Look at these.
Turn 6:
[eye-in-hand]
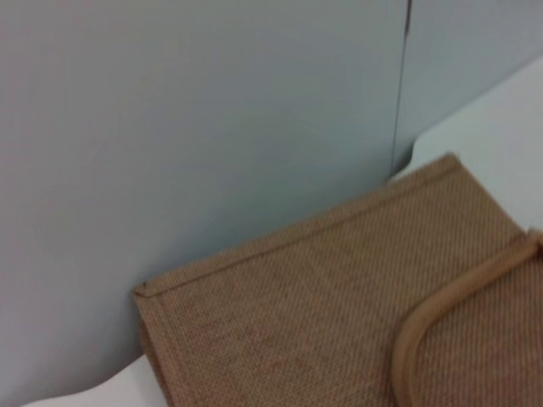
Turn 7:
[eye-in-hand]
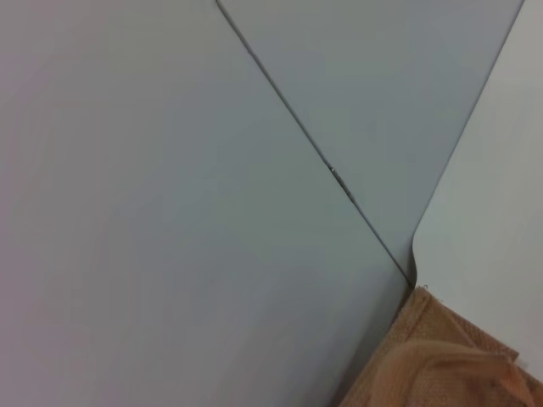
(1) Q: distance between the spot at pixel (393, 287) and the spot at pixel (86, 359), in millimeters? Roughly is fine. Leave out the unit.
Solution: 302
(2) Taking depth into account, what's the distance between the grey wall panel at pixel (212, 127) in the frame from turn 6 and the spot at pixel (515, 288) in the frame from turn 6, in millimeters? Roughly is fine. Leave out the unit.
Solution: 203
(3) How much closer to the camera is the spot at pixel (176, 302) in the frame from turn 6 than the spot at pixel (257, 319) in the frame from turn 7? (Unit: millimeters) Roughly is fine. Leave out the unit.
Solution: 78
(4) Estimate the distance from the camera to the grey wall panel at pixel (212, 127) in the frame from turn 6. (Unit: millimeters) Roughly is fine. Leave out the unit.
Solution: 311
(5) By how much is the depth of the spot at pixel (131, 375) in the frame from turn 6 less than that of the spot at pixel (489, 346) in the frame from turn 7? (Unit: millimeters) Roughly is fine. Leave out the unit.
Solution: 84
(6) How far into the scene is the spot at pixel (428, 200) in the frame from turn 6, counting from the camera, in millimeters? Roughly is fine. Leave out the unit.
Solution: 348
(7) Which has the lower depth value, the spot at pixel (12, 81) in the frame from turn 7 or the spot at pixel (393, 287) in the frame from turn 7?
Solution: spot at pixel (12, 81) in the frame from turn 7
